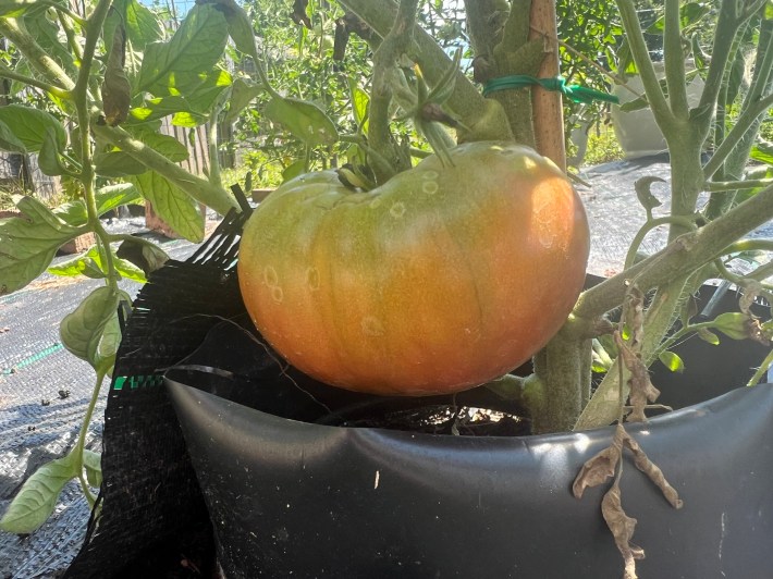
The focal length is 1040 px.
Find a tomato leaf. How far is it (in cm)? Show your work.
Pixel: (184, 51)
Edge pixels: (139, 89), (222, 15)
Apparent size = sqrt((222 - 139)^2 + (89 - 15)^2) = 111 px
Physical size: about 4.8 cm
Depth = focal length * physical size / apparent size = 1040 * 4.8 / 111 = 45.0 cm
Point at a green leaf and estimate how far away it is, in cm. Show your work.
Pixel: (187, 99)
Edge pixels: (133, 118), (232, 81)
Apparent size = sqrt((232 - 133)^2 + (118 - 81)^2) = 106 px
Physical size: about 4.8 cm
Depth = focal length * physical size / apparent size = 1040 * 4.8 / 106 = 47.1 cm
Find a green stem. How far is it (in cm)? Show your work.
Pixel: (168, 169)
Edge pixels: (94, 123), (237, 208)
Apparent size = sqrt((237 - 94)^2 + (208 - 123)^2) = 166 px
Physical size: about 7.1 cm
Depth = focal length * physical size / apparent size = 1040 * 7.1 / 166 = 44.5 cm
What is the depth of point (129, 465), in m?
0.38
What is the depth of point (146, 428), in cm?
38.6
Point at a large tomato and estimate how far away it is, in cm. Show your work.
Pixel: (418, 270)
Edge pixels: (245, 299), (588, 241)
Apparent size = sqrt((588 - 245)^2 + (299 - 241)^2) = 348 px
Physical size: about 11.4 cm
Depth = focal length * physical size / apparent size = 1040 * 11.4 / 348 = 34.1 cm
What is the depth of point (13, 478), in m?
0.61
